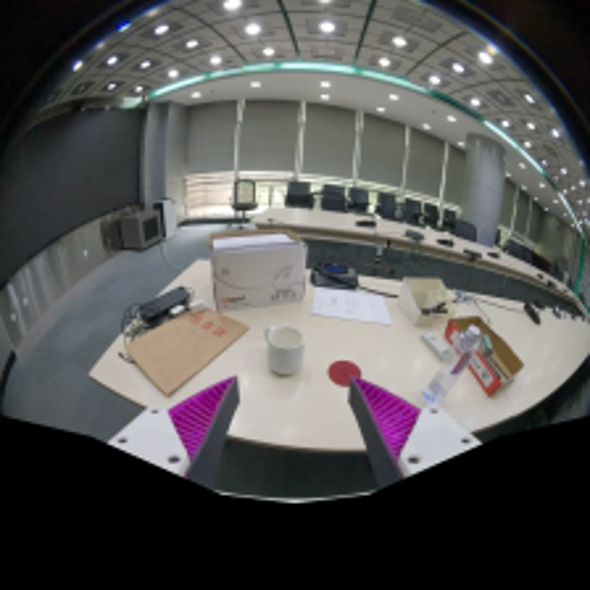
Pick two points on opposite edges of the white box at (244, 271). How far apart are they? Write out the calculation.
True size ≈ 31.1 cm
Edge pixels: (212, 271), (304, 271)
Size in pixels = 304 − 212 = 92 px
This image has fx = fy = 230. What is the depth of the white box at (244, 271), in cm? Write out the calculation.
Depth = focal length × true size ÷ size in pixels = 230 × 31.1 ÷ 92 = 77.8 cm
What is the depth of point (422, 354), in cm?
64.3
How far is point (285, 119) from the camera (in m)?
4.01
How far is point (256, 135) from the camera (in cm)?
417.6
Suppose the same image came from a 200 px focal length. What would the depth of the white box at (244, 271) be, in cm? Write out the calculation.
Depth = focal length × true size ÷ size in pixels = 200 × 31.1 ÷ 92 = 67.6 cm
